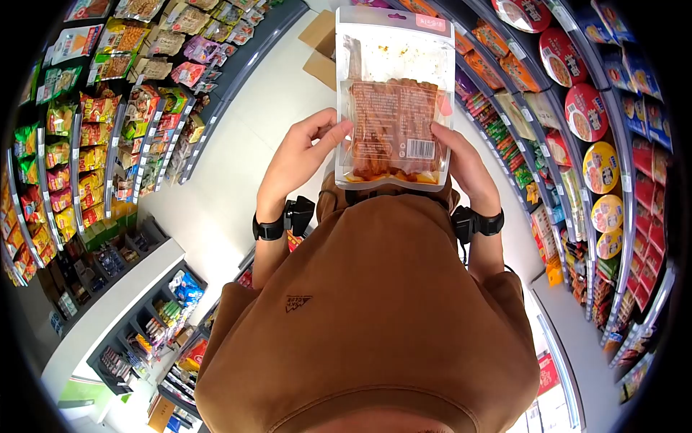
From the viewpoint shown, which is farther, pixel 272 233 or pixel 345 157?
pixel 272 233

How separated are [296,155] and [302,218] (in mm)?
107

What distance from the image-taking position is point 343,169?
0.938 feet

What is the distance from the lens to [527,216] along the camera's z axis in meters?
1.309

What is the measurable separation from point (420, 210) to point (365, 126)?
176 mm

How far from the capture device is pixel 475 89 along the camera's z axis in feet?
3.051

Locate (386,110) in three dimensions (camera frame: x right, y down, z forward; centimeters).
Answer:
(5.5, -12.8, 24.5)

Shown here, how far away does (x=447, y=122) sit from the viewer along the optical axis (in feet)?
0.830

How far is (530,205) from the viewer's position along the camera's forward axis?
1.240 metres

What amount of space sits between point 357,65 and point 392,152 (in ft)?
0.399

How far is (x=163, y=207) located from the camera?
183.3cm

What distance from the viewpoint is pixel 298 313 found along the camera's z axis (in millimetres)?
230

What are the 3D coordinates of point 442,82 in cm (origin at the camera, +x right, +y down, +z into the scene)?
(13.3, -17.6, 23.4)

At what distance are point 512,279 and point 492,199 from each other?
0.143 m

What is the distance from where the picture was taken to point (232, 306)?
303 millimetres

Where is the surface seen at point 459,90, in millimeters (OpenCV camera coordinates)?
(653, -692, 966)

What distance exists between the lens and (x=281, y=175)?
25.9 cm

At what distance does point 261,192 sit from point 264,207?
0.066ft

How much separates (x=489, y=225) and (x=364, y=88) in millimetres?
271
